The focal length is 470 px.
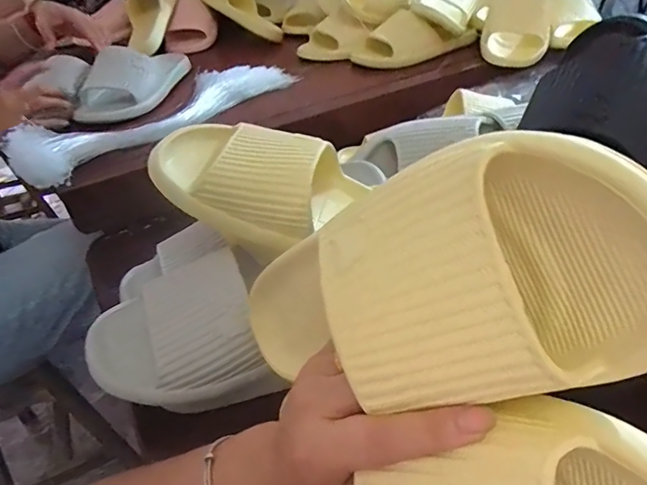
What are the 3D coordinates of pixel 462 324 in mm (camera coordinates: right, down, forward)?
(50, 30, 169)

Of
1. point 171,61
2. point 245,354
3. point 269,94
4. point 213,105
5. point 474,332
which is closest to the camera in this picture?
point 474,332

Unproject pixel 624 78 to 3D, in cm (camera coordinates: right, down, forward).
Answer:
(22.4, -12.2, 34.9)

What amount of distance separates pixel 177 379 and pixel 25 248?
531 mm

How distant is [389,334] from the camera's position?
0.589ft

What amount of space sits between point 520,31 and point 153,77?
592 millimetres

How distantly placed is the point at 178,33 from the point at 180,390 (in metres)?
0.83

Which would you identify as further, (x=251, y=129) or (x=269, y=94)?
(x=269, y=94)

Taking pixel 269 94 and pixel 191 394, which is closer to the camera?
pixel 191 394

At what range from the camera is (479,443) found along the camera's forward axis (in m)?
0.18

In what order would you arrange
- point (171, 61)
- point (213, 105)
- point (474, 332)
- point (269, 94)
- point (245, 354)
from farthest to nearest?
point (171, 61) > point (269, 94) > point (213, 105) > point (245, 354) > point (474, 332)

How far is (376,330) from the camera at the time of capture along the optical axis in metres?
0.18

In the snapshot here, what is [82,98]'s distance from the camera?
2.254 feet

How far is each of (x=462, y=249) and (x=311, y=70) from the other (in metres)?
0.68

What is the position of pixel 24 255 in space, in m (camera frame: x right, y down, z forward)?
(-0.461, 0.020, 0.721)

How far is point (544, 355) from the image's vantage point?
16.2 centimetres

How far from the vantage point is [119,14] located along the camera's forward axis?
2.896 ft

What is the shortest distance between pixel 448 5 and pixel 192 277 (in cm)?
66.5

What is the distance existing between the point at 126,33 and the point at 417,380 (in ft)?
3.24

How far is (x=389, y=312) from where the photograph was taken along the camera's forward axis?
0.592 feet

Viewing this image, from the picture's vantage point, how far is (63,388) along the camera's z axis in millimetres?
988

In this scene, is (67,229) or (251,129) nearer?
(251,129)

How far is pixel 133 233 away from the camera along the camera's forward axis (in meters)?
0.60
